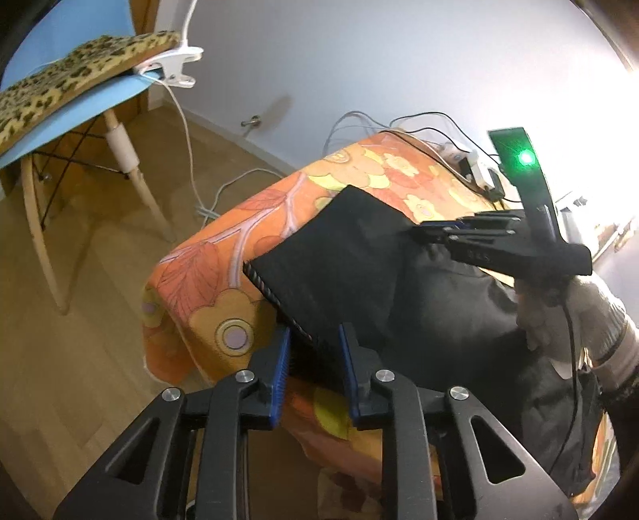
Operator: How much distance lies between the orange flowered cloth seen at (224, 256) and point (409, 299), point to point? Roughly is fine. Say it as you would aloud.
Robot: one hundred forty-six millimetres
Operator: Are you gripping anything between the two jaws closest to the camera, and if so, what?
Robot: No, the jaws are open with nothing gripped between them.
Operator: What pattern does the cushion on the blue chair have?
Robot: It has a leopard-print pattern of dark spots on tan.
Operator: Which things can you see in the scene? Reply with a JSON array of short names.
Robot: ["blue chair", "spotted cushion", "flowered cloth", "black fabric item", "black device with green light", "gloved hand", "cables", "white clamp", "wooden floor", "door stop", "gripper jaws"]
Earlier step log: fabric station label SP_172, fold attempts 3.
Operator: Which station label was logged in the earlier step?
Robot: SP_172
